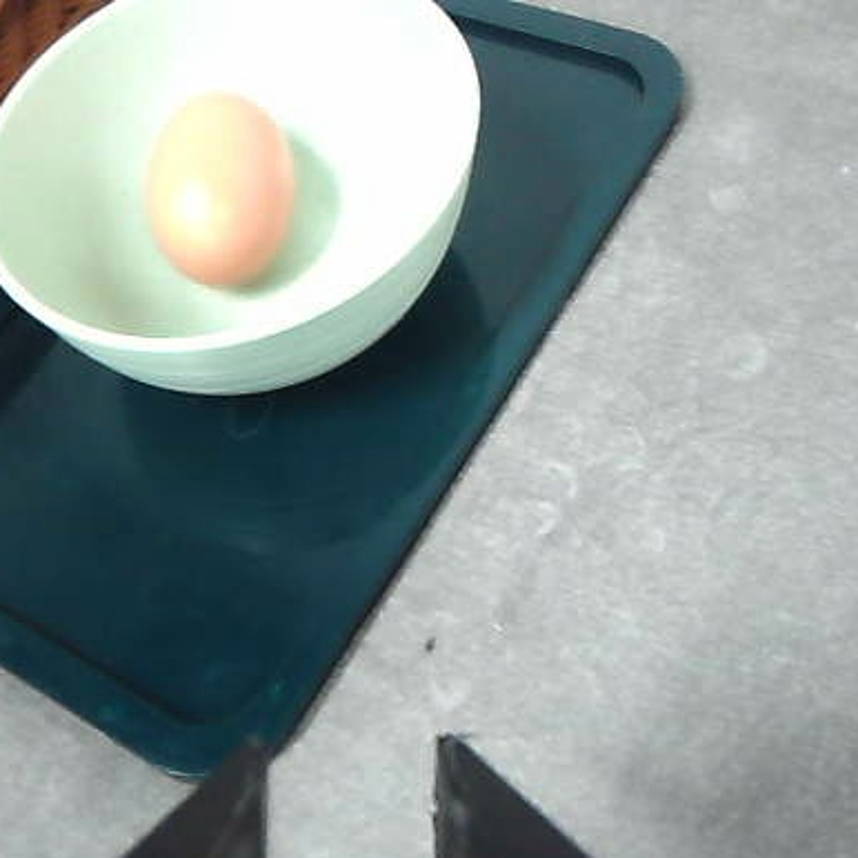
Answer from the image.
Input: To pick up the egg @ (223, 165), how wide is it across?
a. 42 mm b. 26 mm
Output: a. 42 mm
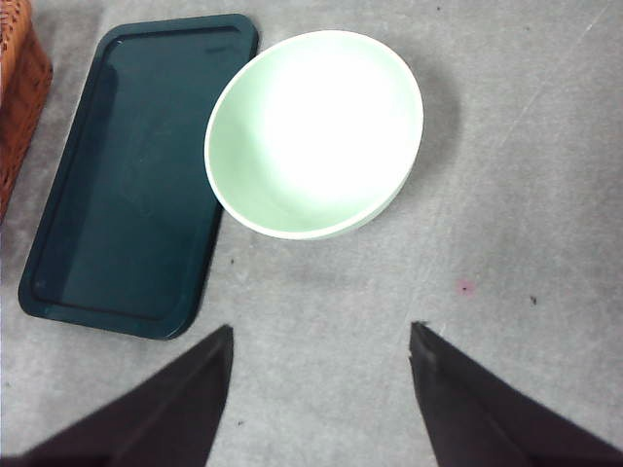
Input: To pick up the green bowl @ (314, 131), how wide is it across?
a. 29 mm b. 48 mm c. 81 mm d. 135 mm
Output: d. 135 mm
